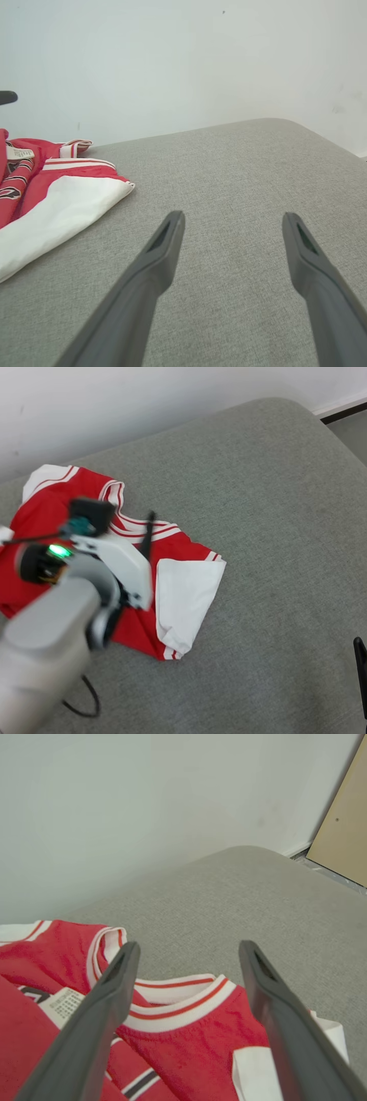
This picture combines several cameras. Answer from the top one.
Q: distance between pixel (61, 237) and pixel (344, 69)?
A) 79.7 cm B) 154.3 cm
A
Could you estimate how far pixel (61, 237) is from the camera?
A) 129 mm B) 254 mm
B
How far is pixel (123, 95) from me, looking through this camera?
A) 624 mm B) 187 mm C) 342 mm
A
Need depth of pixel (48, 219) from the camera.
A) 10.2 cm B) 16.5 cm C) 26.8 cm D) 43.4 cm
C
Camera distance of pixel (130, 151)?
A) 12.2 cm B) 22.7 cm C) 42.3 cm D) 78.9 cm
C
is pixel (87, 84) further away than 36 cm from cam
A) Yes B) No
A
